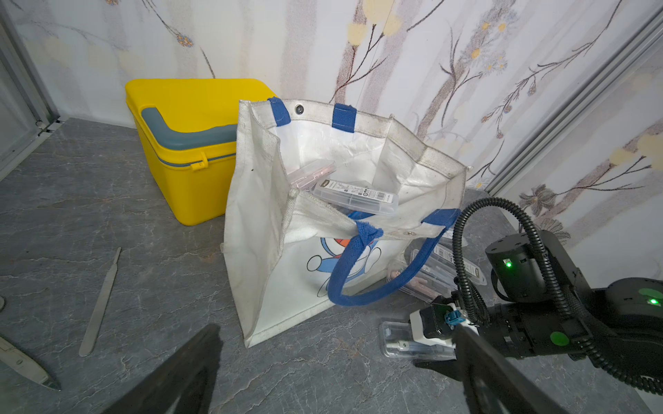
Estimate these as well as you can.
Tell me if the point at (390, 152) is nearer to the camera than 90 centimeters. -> Yes.
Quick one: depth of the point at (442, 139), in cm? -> Roughly 66.6 centimeters from the viewpoint.
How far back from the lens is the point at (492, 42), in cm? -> Looks like 51.2 centimeters.
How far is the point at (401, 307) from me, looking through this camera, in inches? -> Estimated at 15.8 inches.
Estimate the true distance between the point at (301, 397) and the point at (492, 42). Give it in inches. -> Somewhere around 28.1 inches.
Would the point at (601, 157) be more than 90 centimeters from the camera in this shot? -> No.
